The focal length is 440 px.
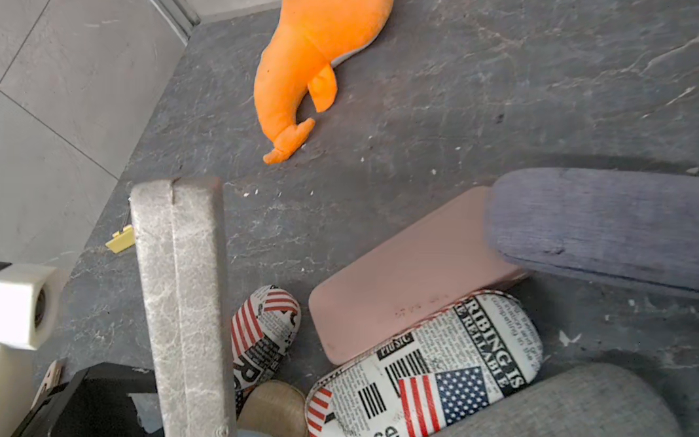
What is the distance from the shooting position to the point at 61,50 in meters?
0.593

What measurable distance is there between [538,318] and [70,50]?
0.673m

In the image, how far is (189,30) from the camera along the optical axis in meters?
0.753

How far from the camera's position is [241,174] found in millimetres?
508

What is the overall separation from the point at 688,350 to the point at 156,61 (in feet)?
2.485

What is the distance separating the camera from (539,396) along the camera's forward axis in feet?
0.883

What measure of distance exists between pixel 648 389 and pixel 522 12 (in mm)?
318

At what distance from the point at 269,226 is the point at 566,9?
1.035ft

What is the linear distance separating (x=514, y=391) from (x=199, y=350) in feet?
0.664

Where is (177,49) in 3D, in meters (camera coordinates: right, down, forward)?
(-0.311, -0.279, 0.763)

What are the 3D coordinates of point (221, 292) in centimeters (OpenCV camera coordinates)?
(-5.0, 2.7, 16.1)

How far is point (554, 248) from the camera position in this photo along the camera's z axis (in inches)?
11.05

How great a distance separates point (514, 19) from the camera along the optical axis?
1.466ft

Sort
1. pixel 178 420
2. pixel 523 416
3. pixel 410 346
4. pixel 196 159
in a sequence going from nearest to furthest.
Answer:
pixel 178 420, pixel 523 416, pixel 410 346, pixel 196 159

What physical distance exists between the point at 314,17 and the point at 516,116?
21.2cm

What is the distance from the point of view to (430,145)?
420mm

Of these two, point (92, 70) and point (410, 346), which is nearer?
point (410, 346)

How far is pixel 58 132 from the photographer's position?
0.598 meters

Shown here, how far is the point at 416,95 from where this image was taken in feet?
1.491

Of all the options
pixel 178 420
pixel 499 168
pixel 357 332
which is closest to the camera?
pixel 178 420

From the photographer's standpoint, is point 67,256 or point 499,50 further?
point 67,256

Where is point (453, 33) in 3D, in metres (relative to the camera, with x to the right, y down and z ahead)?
(0.095, -0.167, 0.472)
